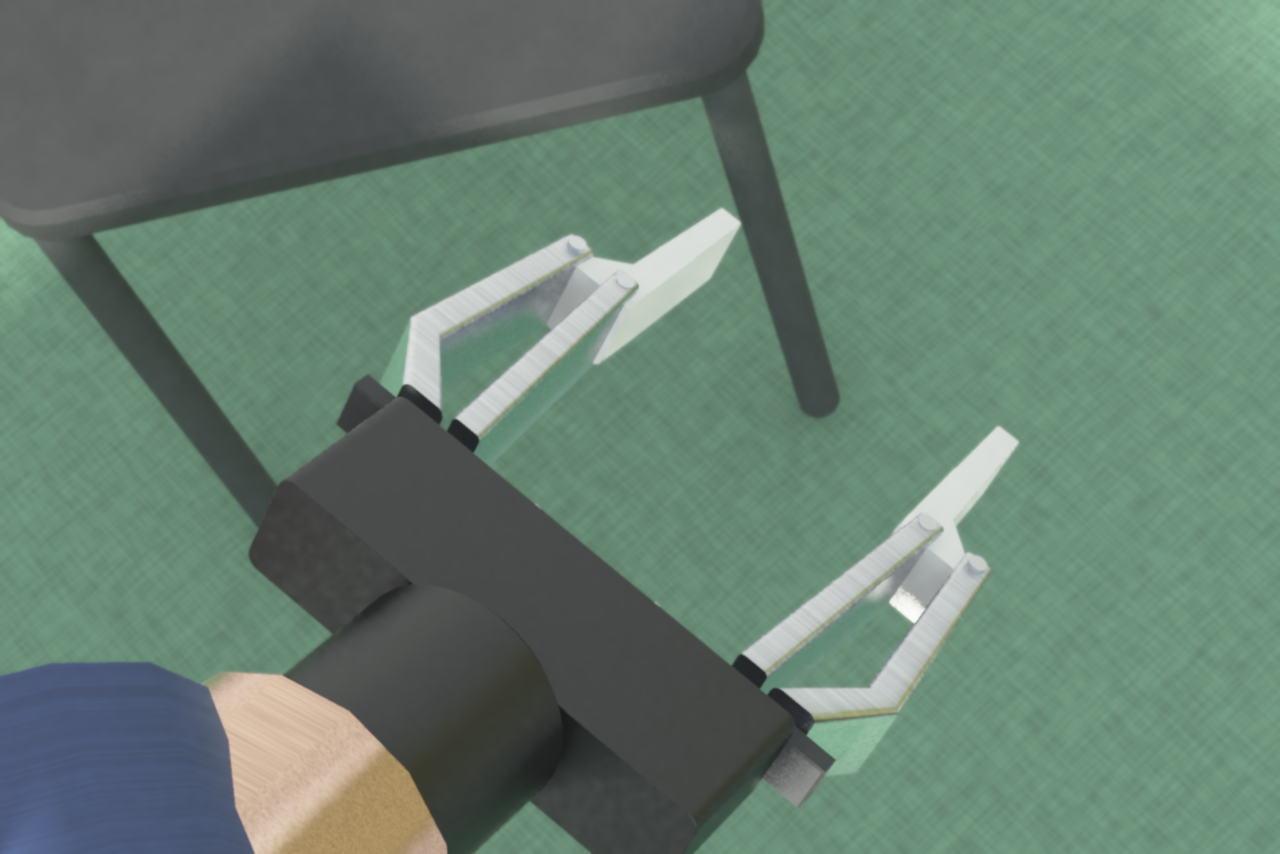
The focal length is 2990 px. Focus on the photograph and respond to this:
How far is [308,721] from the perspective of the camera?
1.827 ft

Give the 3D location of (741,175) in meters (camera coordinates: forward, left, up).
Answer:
(1.697, -0.058, 0.143)

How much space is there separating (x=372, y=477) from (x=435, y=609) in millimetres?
44

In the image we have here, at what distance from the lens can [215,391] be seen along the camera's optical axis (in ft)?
6.85

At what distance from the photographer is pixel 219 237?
2.14 meters

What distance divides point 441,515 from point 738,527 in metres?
1.34

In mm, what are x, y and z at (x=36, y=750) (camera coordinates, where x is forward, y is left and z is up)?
(512, 104, -56)

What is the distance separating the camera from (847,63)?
2104mm

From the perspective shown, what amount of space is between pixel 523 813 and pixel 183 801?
4.621 feet

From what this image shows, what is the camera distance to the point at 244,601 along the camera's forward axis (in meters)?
2.02

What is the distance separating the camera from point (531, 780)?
0.60 meters

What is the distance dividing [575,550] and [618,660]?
0.03m

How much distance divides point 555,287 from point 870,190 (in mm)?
1365

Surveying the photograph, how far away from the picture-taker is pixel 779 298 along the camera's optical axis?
6.023ft

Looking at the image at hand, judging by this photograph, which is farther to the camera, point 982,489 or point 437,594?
point 982,489

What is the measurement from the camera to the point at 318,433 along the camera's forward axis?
205.9 centimetres

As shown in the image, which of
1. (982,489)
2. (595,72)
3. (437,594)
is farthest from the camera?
(595,72)

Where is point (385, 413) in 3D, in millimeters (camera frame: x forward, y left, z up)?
(649, 55, 3)

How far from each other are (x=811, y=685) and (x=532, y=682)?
132.8 cm

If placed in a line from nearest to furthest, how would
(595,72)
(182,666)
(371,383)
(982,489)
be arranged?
(371,383) → (982,489) → (595,72) → (182,666)

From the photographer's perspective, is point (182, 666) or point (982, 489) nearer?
point (982, 489)

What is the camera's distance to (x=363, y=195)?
2.13 m

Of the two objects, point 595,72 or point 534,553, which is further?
point 595,72
